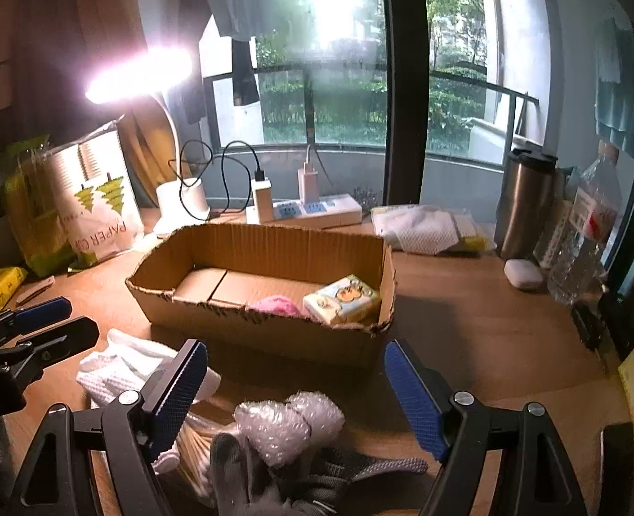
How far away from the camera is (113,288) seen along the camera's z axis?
32.1cm

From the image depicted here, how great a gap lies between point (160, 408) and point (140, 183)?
0.586 metres

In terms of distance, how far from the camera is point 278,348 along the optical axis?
0.769 ft

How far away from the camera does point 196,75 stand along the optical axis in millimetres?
466

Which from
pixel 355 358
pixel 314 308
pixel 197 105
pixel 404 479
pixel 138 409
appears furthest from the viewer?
pixel 197 105

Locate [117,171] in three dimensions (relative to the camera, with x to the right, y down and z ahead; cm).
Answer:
(-31.3, -14.1, 34.0)

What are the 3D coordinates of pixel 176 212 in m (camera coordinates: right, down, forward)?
(-0.253, -0.084, 0.451)

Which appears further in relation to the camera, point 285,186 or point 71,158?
point 285,186

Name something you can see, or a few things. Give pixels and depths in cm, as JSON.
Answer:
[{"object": "grey glove", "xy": [272, 498], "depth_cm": 12.5}, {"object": "bubble-wrap wad", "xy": [290, 423], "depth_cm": 14.9}, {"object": "tissue pack", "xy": [343, 303], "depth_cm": 26.0}, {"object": "white cloth bag", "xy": [426, 228], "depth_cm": 37.5}, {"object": "steel tumbler", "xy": [524, 205], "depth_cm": 30.9}, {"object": "white textured cloth", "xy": [120, 367], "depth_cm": 16.9}]

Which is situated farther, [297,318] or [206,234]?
[206,234]

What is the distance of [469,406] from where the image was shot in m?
0.067

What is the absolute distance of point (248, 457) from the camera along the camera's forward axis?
144 mm

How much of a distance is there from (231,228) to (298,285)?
10.6 cm

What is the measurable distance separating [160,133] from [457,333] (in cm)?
55.6

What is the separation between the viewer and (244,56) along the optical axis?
44.8 centimetres

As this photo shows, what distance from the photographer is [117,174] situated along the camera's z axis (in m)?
0.341

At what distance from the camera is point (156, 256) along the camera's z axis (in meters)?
0.285

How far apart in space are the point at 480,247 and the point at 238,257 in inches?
13.55
